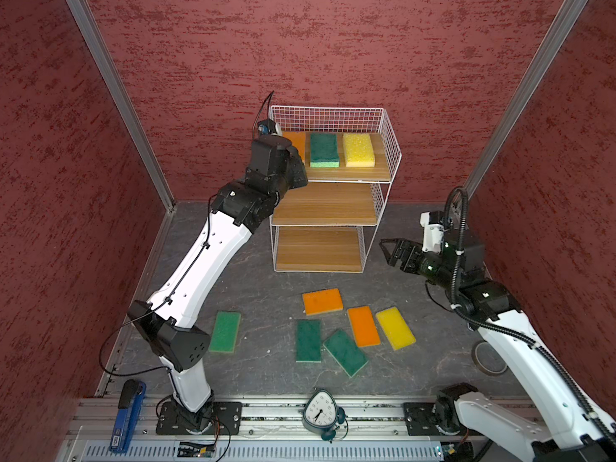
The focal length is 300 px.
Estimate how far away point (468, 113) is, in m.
0.965
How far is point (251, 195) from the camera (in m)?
0.495
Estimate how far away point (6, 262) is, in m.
0.583
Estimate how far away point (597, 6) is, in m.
0.694
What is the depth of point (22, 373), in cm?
62.0
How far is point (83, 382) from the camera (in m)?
0.796
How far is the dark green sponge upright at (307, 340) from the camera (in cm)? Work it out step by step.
True size ≈ 12.5 cm
Endpoints: (307, 318), (307, 363)
Size in the image = 363 - 318 = 45 px
Depth = focal length · true size / size in the image = 300 · 12.5 / 45 = 83.3 cm
